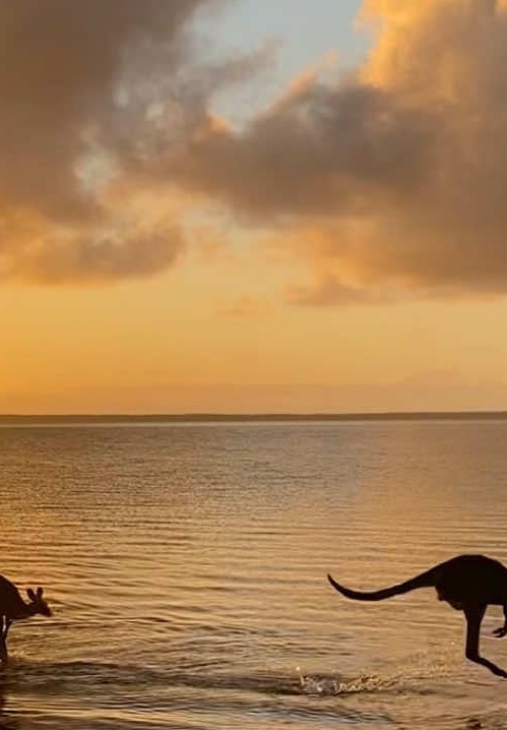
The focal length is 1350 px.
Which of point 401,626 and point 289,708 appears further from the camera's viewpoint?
point 401,626

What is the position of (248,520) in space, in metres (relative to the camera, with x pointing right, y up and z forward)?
(-0.16, -4.93, 42.28)

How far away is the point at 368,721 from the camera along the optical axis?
14061mm

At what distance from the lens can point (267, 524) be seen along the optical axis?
40.8 meters

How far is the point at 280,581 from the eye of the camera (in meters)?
26.6

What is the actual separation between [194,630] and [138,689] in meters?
4.59

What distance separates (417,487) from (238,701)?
159 feet

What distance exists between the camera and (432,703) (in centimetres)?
1515

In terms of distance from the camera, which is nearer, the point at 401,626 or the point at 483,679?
the point at 483,679

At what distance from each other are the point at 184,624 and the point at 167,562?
29.6 ft

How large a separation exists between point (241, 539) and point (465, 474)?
41.5 meters

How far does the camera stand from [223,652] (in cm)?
1831

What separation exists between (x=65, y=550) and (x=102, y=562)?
3.45 metres

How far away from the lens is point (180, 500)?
52003mm

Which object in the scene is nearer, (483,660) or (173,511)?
(483,660)

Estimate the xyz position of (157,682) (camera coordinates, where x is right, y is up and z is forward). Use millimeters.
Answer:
(-1148, -3829, 16013)

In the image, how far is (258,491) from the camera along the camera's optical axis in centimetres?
5887

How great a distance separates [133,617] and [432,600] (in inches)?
236

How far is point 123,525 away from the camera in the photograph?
132 ft

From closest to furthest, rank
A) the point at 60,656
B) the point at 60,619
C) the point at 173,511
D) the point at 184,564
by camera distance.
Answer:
the point at 60,656
the point at 60,619
the point at 184,564
the point at 173,511

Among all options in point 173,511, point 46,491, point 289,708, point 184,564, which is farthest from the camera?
point 46,491

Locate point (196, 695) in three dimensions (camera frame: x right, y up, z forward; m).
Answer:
(-0.65, -3.80, 15.24)

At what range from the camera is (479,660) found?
1576 centimetres
